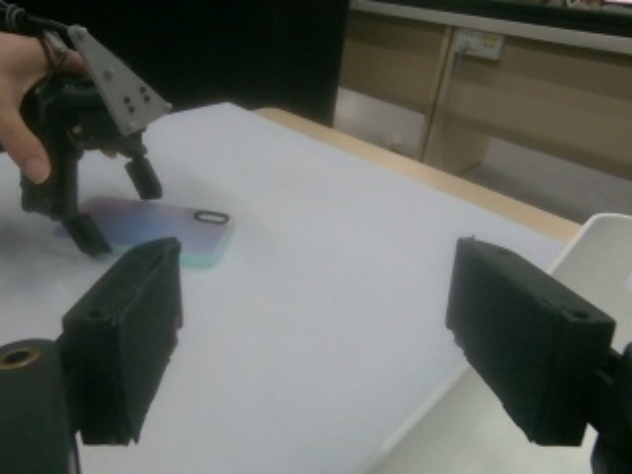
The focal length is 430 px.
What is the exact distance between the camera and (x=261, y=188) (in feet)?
1.517

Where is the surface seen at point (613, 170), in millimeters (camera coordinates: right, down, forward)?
(988, -221, 1518)

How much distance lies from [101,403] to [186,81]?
143.3cm

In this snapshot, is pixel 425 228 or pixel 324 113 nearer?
pixel 425 228

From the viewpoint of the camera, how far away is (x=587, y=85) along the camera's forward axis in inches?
57.76

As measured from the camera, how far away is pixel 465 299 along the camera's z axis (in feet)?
0.322

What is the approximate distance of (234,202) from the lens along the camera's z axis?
0.433 metres

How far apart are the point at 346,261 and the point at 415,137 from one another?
234.6cm

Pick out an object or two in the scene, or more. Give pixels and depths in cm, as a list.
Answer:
- long white bin (611,237): 26.5 cm
- case (166,226): 38.4 cm

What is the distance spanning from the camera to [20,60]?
28.4 centimetres

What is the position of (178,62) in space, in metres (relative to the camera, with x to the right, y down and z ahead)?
(-0.425, -0.540, 1.290)

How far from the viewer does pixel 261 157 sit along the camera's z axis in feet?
1.741

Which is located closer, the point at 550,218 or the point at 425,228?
the point at 425,228

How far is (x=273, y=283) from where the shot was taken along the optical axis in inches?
13.07

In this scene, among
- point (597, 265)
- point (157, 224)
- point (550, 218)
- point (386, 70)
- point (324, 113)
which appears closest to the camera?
point (597, 265)

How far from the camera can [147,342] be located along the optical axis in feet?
0.244

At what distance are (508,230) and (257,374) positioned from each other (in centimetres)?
29.9

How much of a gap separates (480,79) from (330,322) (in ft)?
5.357
